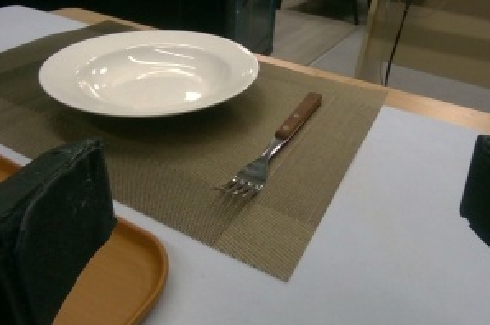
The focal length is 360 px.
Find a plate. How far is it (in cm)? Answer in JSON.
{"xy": [147, 73], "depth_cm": 41.0}
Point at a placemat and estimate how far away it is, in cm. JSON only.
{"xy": [175, 155], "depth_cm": 30.3}
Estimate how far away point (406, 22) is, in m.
1.379
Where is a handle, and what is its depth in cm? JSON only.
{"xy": [308, 105], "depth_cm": 36.9}
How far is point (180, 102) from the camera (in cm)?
36.3
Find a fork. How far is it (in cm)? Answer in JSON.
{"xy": [245, 184], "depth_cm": 27.5}
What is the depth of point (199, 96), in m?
0.373
